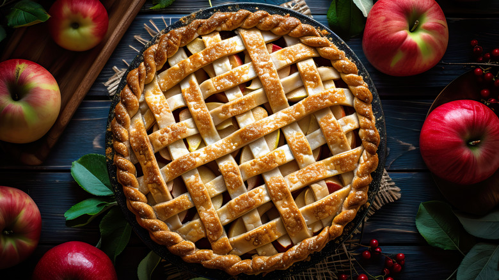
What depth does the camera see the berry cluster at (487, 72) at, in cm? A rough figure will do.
46
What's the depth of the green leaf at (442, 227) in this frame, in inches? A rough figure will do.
18
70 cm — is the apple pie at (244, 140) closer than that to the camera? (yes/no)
Yes
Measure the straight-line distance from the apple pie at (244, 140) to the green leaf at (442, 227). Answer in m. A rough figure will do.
0.23
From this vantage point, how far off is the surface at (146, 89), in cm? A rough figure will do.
40
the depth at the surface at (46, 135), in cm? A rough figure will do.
47
